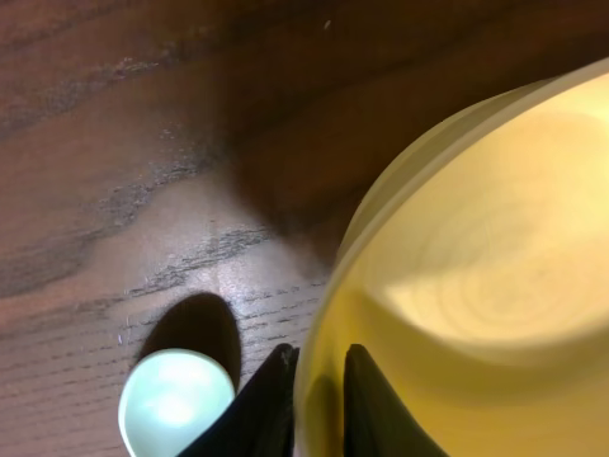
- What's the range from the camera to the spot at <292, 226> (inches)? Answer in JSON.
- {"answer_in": 4.3}
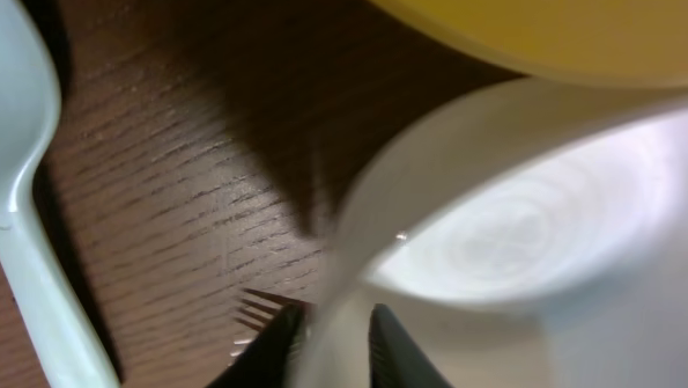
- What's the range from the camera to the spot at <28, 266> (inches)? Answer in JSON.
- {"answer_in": 3.9}
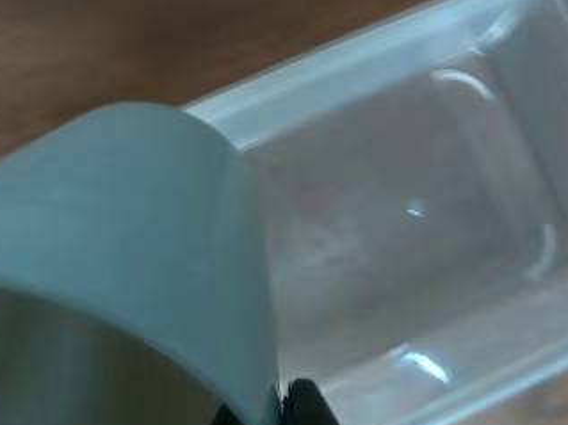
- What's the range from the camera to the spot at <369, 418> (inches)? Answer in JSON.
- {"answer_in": 14.6}
